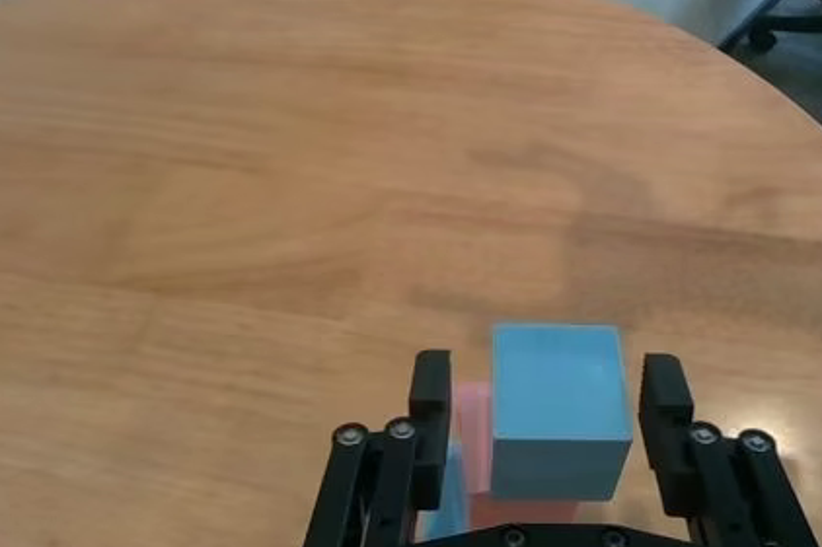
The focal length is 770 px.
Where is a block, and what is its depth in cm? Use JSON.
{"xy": [561, 431], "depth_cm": 15.8}
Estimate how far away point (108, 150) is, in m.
0.37
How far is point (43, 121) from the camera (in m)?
0.38
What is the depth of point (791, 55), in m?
1.85
